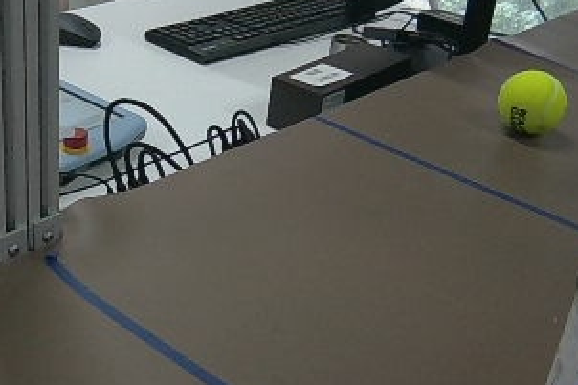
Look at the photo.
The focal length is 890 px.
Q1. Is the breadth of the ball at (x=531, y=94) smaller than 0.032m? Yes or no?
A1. No.

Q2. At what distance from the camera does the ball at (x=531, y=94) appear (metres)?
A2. 0.930m.

